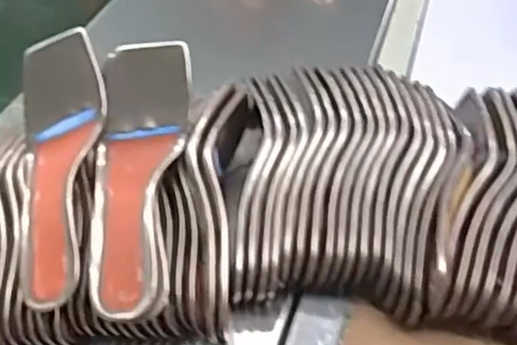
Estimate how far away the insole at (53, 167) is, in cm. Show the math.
Opposite edges: (66, 30), (60, 305)
True size ~ 23.0 cm
Size in pixels = sqrt((66 - 60)**2 + (305 - 30)**2) = 275 px
Focal length ~ 680 px
Depth = focal length * true size / size in pixels = 680 * 23.0 / 275 = 56.9 cm
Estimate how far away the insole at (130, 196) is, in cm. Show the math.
Opposite edges: (150, 42), (129, 320)
True size ~ 22.7 cm
Size in pixels = sqrt((150 - 129)**2 + (320 - 42)**2) = 279 px
Depth = focal length * true size / size in pixels = 680 * 22.7 / 279 = 55.3 cm
